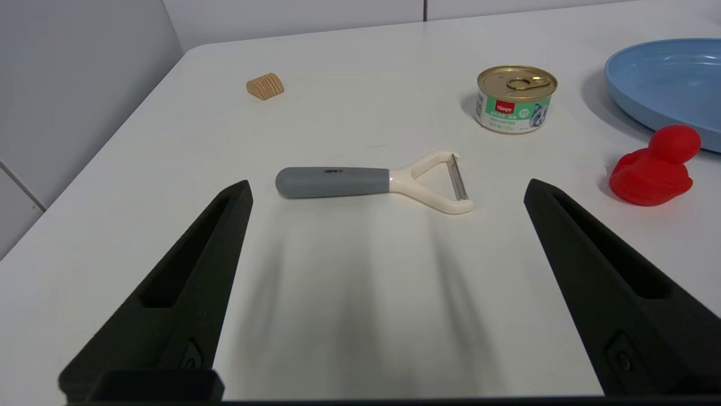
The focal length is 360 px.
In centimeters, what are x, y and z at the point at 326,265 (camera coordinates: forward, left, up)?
(23.0, 2.5, -3.6)

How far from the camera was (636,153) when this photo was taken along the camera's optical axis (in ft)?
0.831

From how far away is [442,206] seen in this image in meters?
0.255

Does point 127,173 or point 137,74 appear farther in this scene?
point 137,74

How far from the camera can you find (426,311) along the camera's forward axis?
0.200 m

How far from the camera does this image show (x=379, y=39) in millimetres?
530

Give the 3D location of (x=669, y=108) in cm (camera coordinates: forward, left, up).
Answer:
(32.2, -27.1, 8.9)

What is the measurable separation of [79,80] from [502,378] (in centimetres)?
43.9

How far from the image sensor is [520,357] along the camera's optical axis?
177 mm

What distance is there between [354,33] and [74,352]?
0.525 meters

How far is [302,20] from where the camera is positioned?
0.568 meters

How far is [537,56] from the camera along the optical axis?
0.436m

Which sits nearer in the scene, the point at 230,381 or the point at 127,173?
the point at 230,381

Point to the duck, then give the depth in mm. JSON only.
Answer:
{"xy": [654, 170], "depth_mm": 233}

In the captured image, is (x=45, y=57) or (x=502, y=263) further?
(x=45, y=57)

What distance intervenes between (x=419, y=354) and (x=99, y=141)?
384mm

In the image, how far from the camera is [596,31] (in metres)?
0.482

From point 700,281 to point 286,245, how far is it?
0.242 meters
